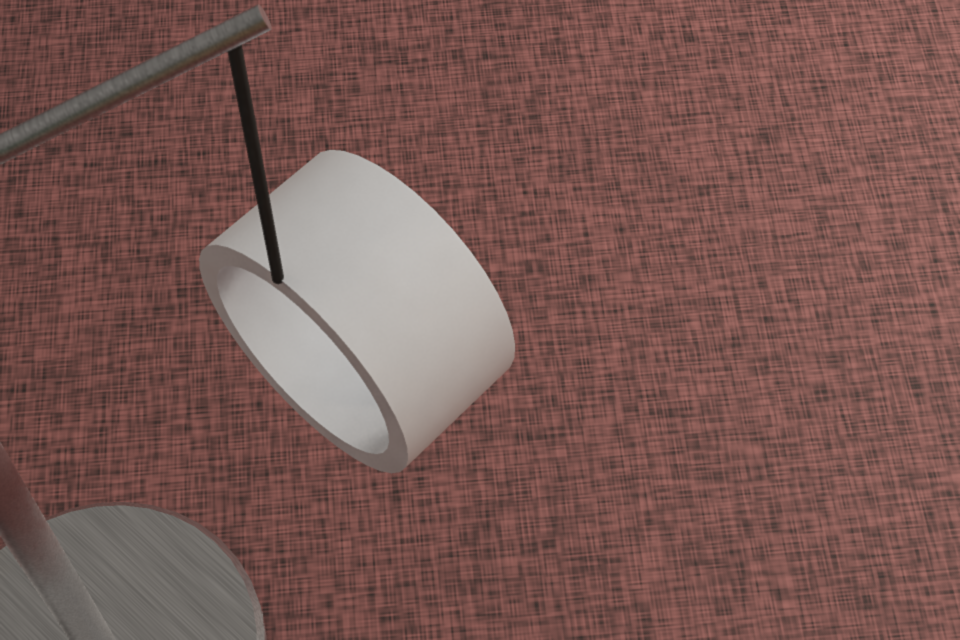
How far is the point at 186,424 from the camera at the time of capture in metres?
0.709

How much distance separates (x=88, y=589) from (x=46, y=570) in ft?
0.374

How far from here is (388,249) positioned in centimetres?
45.4

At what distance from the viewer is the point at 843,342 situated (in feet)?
2.412

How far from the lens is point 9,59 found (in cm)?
81.3

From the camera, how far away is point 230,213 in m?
0.767

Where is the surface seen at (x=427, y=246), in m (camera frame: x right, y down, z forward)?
(-0.015, -0.021, 0.457)

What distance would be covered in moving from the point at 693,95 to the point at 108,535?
36.7cm

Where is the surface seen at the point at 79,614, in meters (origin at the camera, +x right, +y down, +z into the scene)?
(-0.150, 0.110, 0.587)

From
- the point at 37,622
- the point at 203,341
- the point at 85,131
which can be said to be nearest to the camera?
the point at 37,622

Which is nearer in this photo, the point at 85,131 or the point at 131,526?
the point at 131,526

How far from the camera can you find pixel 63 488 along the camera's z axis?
69.3 centimetres

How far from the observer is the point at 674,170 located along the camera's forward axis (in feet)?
2.570

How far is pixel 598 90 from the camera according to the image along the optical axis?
2.650 feet

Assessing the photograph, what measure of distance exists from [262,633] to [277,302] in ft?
0.617

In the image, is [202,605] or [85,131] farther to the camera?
[85,131]

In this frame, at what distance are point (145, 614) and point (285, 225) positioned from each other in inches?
10.06

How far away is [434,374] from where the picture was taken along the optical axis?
0.461 m

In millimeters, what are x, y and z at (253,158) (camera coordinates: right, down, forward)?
(-57, -41, 394)

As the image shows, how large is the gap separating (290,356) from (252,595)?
0.171 meters

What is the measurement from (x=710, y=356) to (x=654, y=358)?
26 mm

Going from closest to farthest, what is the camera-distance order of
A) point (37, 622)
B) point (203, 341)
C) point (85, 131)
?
point (37, 622), point (203, 341), point (85, 131)

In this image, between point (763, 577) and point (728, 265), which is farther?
point (728, 265)
